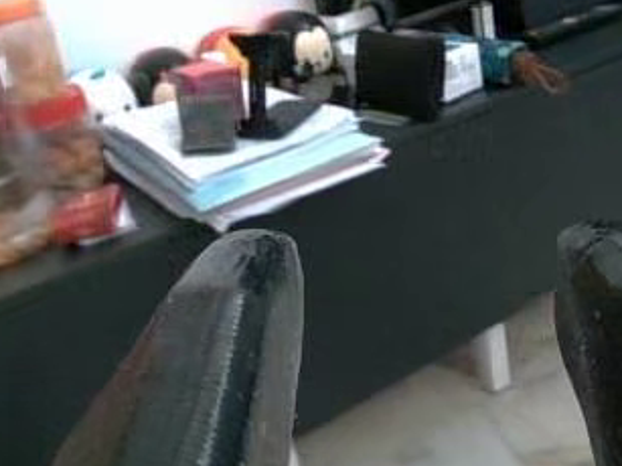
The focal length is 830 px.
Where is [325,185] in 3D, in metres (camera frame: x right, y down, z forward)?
(0.017, -0.052, 0.875)

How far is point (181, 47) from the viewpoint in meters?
1.228

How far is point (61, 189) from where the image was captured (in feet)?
3.168

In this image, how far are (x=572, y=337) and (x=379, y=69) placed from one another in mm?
972

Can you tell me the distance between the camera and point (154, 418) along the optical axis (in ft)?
0.208

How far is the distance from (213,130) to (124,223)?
139mm

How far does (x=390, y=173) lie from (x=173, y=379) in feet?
2.983

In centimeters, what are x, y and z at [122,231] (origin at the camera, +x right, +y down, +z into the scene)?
(-19.7, -0.3, 89.4)

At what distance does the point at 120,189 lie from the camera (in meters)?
0.992

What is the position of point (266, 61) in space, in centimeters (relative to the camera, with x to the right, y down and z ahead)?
(-4.6, -18.7, 89.3)

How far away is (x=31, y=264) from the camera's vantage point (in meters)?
0.877

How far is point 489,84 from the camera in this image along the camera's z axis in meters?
1.054

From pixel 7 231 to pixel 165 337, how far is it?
86.3 centimetres

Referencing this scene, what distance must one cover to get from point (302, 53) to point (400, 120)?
253mm

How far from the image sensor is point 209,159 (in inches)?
34.59

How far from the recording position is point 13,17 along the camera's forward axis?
3.025ft

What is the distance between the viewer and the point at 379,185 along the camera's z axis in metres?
0.965
